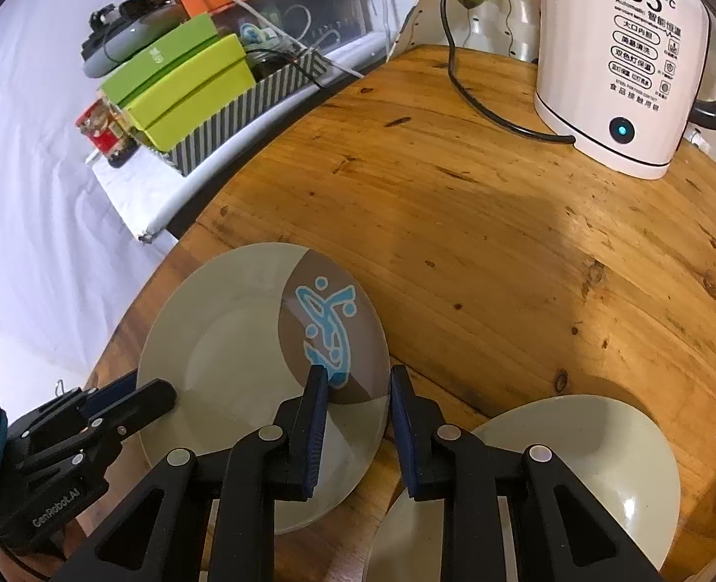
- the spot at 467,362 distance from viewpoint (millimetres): 128
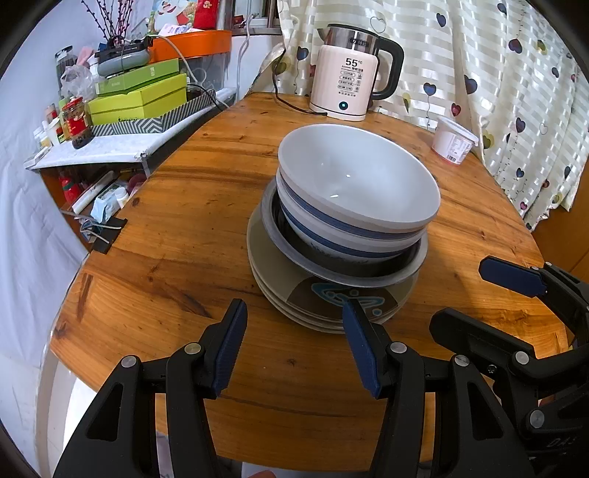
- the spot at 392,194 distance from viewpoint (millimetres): 164
